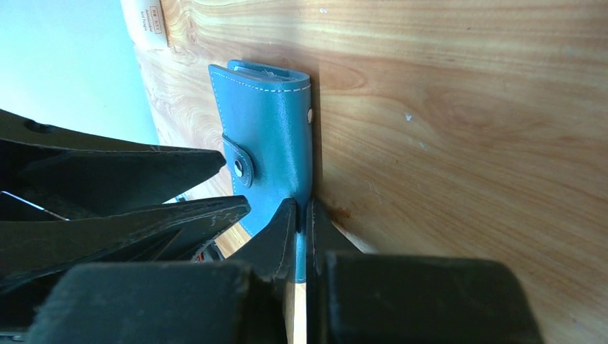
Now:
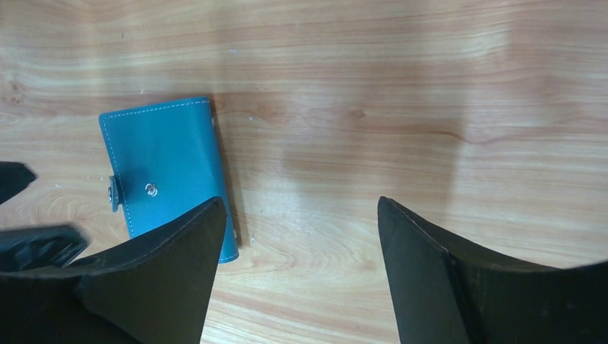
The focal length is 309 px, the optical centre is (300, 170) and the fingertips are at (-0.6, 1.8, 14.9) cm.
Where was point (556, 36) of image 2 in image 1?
out of view
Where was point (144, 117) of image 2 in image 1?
[243, 90]
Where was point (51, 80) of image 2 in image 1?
[207, 18]
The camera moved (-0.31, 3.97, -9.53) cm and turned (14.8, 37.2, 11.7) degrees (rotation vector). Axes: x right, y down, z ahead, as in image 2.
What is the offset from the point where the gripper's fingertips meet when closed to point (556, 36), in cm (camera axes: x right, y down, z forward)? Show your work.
In image 1: out of view, so can't triangulate
Depth ≈ 13.2 cm
Right of the camera ≈ 11.1 cm
Down from the camera ≈ -5.8 cm
From the fingertips = (right, down, depth) − fingertips = (11.1, -5.8, 13.2) − (-0.6, 1.8, 14.9) = (11.7, -7.6, -1.7) cm
Is that point where the fingertips would close? no
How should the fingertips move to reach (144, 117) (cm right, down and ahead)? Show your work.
In image 1: (243, 90)
Lens distortion: small
With the camera's turn undone = (243, 90) rotated by (-14.8, -37.2, -11.7) degrees = (-46, 203)
Disparity in x = -46 − 144 = -190 px
Pixels from centre = -46 − 300 = -346 px
Depth = (focal length × move right − pixels from centre × move ahead) ÷ disparity = (309 × (-0.31) − (-346) × (-9.53)) ÷ (-190) = (-95.79 − 3297.38) ÷ (-190) = -3393.17 ÷ (-190) = 17.9 cm
Right of the camera = (x − centre x) × depth ÷ focal length = (144 − 300) × 17.9 ÷ 309 = -9.0 cm
Down from the camera = (y − centre y) × depth ÷ focal length = (117 − 170) × 17.9 ÷ 309 = -3.1 cm
From the fingertips = (right, down, depth) − fingertips = (-9.0, -3.1, 17.9) − (-0.6, 1.8, 14.9) = (-8.4, -4.9, 3.0) cm
Is that point where the fingertips would close? no
